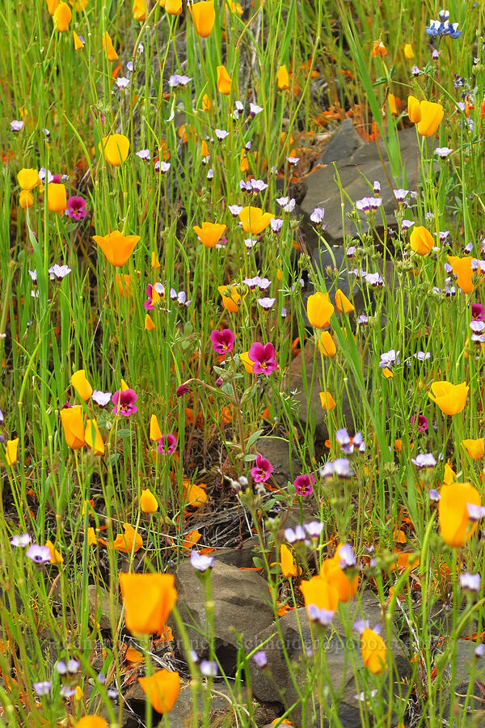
Input: From where the camera is, is the gray rock at (356, 181) the more distant one compared to point (157, 351)? Format: JSON
Output: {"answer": true}
Input: Point (439, 331) — depth? Give it in inches. Format: JSON
Output: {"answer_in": 33.6}
Input: Is point (370, 497) or the yellow poppy flower at (147, 601) the nearer one? Format: JSON
Output: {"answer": "yellow poppy flower at (147, 601)"}
Input: Tell me the distance between the gray rock at (356, 181) and the yellow poppy flower at (147, 601). Give it in inches. Format: JSON
Output: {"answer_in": 27.3}
Input: Judging from the image, how far is point (142, 598) from point (439, 331)? Give it in inches. Format: JSON
Output: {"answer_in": 15.7}
Input: how far away is point (142, 598) from the camera in this shot
Give it in inches. Format: JSON
Output: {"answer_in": 21.4}
Input: Point (157, 351) from point (370, 497), distance? Give it in inches. Format: JSON
Output: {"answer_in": 8.4}
